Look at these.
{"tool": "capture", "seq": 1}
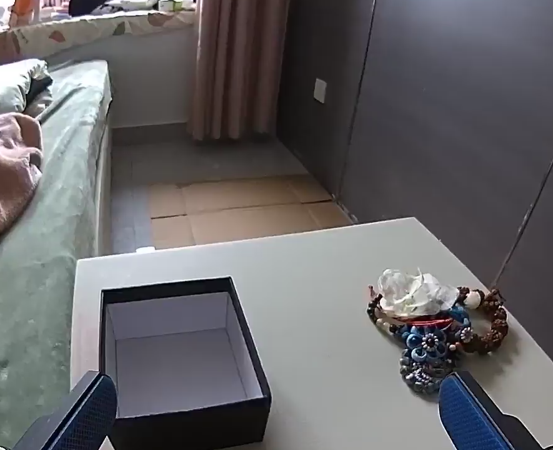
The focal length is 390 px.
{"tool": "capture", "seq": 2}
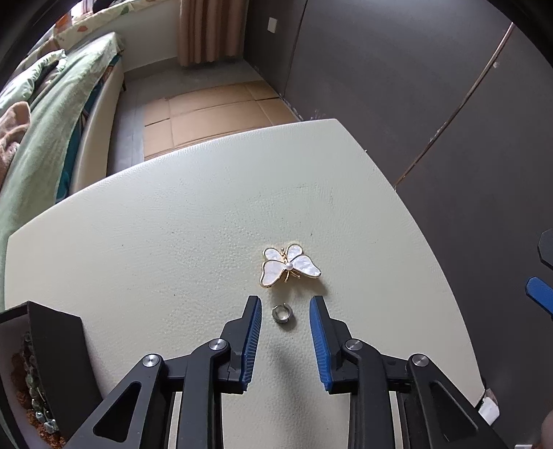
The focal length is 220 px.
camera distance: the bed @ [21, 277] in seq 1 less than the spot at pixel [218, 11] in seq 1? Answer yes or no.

yes

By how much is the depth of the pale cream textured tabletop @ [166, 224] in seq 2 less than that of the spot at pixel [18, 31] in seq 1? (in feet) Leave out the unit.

3.6

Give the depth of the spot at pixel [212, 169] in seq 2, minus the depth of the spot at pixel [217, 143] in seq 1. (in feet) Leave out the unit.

-5.4

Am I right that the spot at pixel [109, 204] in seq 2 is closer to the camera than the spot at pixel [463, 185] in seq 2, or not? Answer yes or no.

yes

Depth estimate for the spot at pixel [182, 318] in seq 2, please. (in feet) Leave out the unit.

0.4

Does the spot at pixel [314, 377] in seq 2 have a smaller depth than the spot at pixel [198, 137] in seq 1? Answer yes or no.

yes

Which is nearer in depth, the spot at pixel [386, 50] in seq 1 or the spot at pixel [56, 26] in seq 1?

spot at pixel [386, 50] in seq 1

